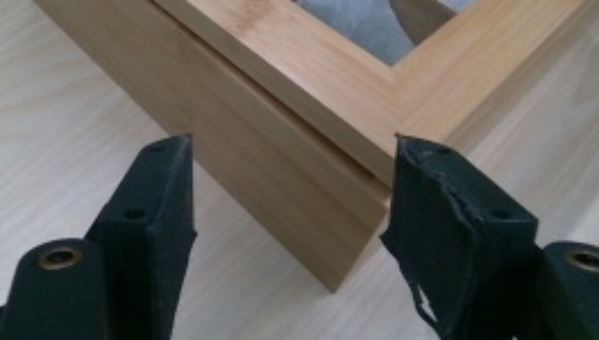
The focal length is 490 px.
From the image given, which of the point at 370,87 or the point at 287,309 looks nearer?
the point at 370,87

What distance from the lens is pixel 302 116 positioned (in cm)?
13.9

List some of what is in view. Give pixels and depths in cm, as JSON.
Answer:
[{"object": "tea box", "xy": [307, 96], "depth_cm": 13.2}]

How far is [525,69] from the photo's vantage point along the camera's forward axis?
16.2 centimetres

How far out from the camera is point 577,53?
0.947 feet

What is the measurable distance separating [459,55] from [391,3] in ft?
0.179

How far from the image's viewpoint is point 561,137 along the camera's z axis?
0.836 ft

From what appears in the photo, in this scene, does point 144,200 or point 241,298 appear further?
point 241,298

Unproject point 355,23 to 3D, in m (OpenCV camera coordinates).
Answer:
(0.019, -0.052, 0.175)

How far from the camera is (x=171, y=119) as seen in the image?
21.0 cm

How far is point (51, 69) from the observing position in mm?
236

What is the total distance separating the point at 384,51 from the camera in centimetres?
18.2

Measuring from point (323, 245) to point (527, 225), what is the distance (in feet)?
0.352

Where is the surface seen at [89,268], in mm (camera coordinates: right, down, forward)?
(-29, 14, 67)

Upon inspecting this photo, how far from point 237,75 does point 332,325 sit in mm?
101

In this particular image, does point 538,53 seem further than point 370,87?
Yes

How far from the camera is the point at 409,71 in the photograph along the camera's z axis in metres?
0.138

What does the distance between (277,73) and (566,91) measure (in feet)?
0.660
